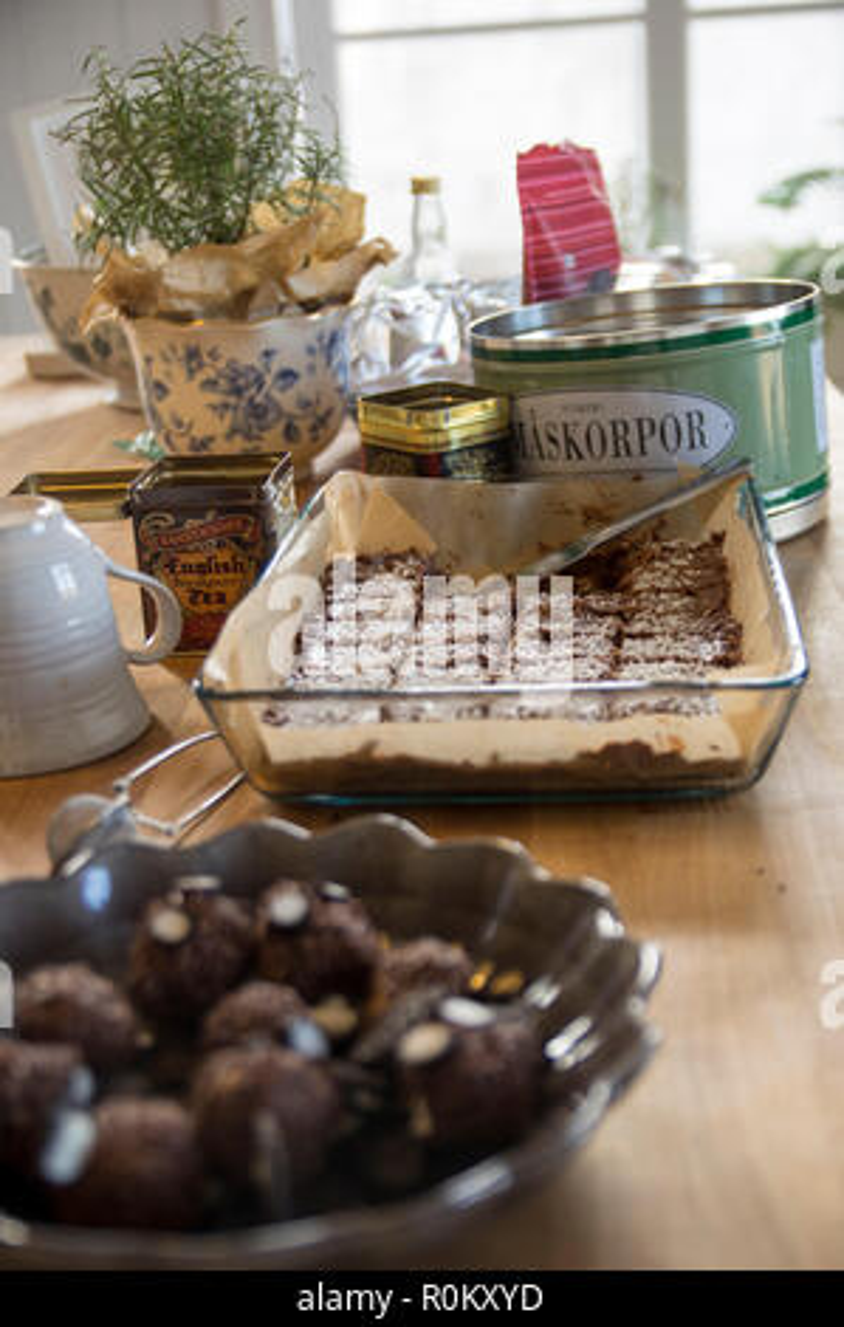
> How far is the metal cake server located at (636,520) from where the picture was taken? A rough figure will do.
I'd estimate 45 inches.
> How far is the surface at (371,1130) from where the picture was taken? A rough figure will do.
I'd estimate 31 inches.
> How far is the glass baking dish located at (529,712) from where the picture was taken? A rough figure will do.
I'd estimate 38 inches.
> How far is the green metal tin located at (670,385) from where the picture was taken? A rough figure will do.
I'd estimate 47 inches.
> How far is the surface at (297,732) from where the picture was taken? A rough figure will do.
I'd estimate 38 inches.
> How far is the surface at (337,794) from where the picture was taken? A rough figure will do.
I'd estimate 39 inches.
